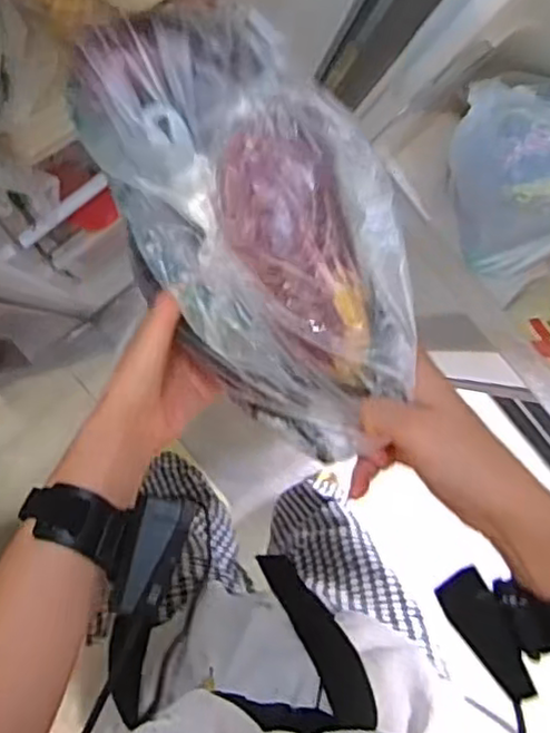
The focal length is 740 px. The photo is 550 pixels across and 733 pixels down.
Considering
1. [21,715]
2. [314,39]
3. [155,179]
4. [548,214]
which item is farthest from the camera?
[314,39]

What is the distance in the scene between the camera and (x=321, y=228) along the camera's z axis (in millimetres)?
420

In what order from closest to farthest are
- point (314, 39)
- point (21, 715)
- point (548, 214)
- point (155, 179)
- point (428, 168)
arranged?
1. point (21, 715)
2. point (155, 179)
3. point (548, 214)
4. point (428, 168)
5. point (314, 39)

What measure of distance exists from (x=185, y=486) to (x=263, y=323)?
89.6cm

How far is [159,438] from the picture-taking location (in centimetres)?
48.6

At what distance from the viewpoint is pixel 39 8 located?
0.652 meters

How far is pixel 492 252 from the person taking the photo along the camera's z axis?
0.530 m

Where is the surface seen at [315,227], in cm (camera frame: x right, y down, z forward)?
(2.3, -7.9, 42.0)

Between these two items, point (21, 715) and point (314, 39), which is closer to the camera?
point (21, 715)

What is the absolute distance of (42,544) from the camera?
43.4 centimetres

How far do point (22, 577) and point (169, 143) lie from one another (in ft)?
0.906

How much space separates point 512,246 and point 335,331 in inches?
6.68

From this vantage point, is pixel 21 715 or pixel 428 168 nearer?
pixel 21 715

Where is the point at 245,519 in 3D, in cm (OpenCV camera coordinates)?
(-6.2, 30.3, 150.9)

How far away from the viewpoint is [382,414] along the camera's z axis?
427mm

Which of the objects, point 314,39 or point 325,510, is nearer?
point 314,39

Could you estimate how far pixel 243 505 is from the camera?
1511mm

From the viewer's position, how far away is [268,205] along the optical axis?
1.381 feet

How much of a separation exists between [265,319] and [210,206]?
74 mm

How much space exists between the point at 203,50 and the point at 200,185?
0.438 feet

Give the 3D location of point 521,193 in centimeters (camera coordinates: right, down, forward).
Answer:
(16.0, -11.4, 49.6)

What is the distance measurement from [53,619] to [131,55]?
35.9 centimetres

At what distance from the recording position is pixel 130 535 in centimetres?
44.7
